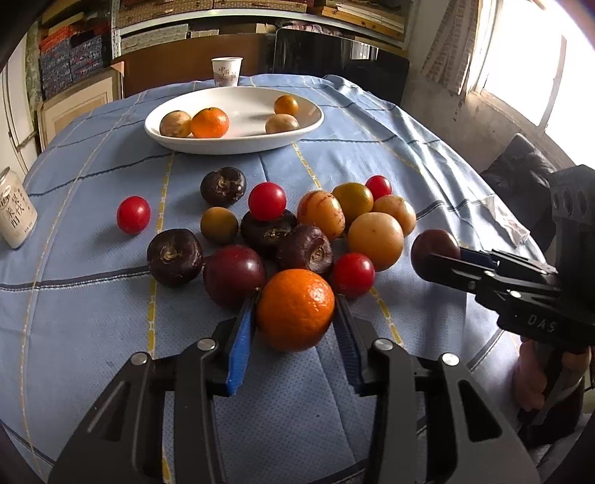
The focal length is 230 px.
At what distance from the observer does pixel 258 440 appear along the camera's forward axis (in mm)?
87

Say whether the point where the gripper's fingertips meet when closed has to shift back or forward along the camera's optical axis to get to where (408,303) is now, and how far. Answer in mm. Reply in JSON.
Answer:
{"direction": "forward", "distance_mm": 26}

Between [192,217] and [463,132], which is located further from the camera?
[463,132]

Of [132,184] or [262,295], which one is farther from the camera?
[132,184]

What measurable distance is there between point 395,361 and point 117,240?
0.712 feet

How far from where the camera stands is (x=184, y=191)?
204 millimetres

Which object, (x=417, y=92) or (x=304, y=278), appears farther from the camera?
(x=417, y=92)

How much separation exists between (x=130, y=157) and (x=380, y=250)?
12.53 inches

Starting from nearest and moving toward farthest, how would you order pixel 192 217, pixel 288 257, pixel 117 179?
pixel 288 257 < pixel 192 217 < pixel 117 179

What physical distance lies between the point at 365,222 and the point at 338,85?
1.954 ft

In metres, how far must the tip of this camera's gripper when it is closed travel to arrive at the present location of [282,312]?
0.029

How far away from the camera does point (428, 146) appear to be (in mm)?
366

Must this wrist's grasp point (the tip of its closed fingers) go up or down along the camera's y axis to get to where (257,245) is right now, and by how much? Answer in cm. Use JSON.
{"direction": "up", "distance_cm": 3.5}

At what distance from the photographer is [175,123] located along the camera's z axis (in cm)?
22.5

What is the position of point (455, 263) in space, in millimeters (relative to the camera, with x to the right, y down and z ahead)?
(104, 11, 122)

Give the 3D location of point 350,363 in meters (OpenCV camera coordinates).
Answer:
(0.022, 0.046, 0.080)

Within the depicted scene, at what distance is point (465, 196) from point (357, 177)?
7.20 inches

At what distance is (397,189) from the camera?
0.846 ft

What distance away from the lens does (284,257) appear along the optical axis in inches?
5.54

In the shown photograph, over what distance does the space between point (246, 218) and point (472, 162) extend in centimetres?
154.4

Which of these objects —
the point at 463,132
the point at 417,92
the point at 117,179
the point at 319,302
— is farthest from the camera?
the point at 417,92

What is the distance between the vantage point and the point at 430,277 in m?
0.141

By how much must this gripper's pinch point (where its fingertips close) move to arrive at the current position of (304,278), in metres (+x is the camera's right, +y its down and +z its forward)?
(0.005, -0.019, -0.018)

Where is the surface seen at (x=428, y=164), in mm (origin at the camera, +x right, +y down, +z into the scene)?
(225, -137, 321)

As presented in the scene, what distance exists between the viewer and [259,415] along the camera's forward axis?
0.325 feet

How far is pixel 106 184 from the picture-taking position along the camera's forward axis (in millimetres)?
199

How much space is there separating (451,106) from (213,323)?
172.1cm
